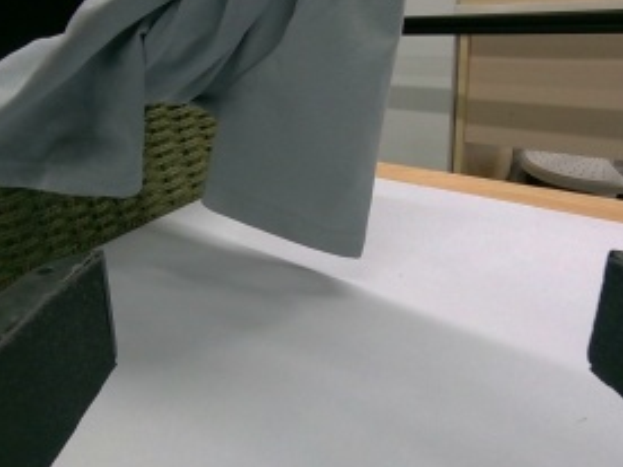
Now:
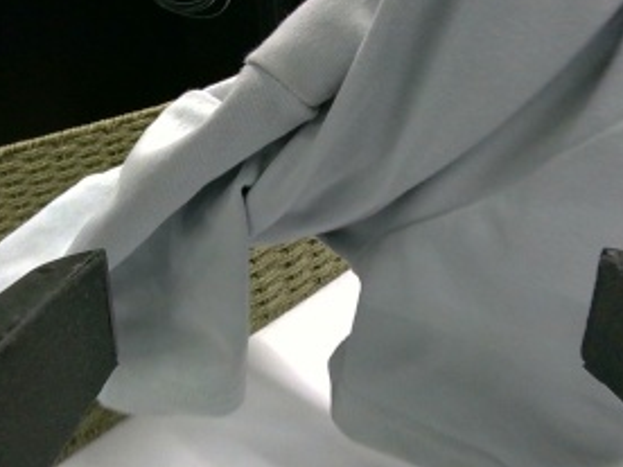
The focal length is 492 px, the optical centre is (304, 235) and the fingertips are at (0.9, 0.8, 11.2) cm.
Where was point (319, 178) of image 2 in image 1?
[182, 36]
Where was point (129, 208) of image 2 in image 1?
[71, 46]
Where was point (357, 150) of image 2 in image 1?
[204, 18]
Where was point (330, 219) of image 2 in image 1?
[193, 68]
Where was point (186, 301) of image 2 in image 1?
[105, 115]
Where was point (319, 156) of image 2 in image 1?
[181, 19]
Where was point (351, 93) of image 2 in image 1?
out of view
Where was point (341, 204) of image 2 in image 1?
[198, 56]
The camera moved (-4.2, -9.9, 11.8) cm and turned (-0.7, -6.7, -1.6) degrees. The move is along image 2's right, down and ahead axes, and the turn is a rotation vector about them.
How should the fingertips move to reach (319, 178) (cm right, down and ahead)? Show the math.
Same point in image 1: (182, 36)
Lens distortion: small
With the camera's turn undone = (182, 36) rotated by (0.7, 6.7, 1.6) degrees = (247, 31)
Shift in y = 31 - 178 = -147 px
Pixels from centre = 31 - 235 = -204 px
Depth = (focal length * move down - pixels from centre * move ahead) / shift = (492 * (-9.9) - (-204) * 11.8) / (-147) = (-4870.8 - (-2407.2)) / (-147) = -2463.6 / (-147) = 16.8 cm
Right of the camera = (x - centre x) * depth / focal length = (319 - 304) * 16.8 / 492 = 0.5 cm
Down from the camera = (y - centre y) * depth / focal length = (178 - 235) * 16.8 / 492 = -1.9 cm
Offset = (right, down, depth) - fingertips = (0.5, -1.9, 16.8) - (0.9, 0.8, 11.2) = (-0.4, -2.7, 5.6) cm
Between the fingers? no
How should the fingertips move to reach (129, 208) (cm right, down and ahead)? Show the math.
Same point in image 1: (71, 46)
Lens distortion: small
With the camera's turn undone = (71, 46) rotated by (0.7, 6.7, 1.6) degrees = (142, 43)
Shift in y = 43 - 208 = -165 px
Pixels from centre = 43 - 235 = -192 px
Depth = (focal length * move down - pixels from centre * move ahead) / shift = (492 * (-9.9) - (-192) * 11.8) / (-165) = (-4870.8 - (-2265.6)) / (-165) = -2605.2 / (-165) = 15.8 cm
Right of the camera = (x - centre x) * depth / focal length = (129 - 304) * 15.8 / 492 = -5.6 cm
Down from the camera = (y - centre y) * depth / focal length = (208 - 235) * 15.8 / 492 = -0.9 cm
Offset = (right, down, depth) - fingertips = (-5.6, -0.9, 15.8) - (0.9, 0.8, 11.2) = (-6.5, -1.7, 4.6) cm
Between the fingers? no
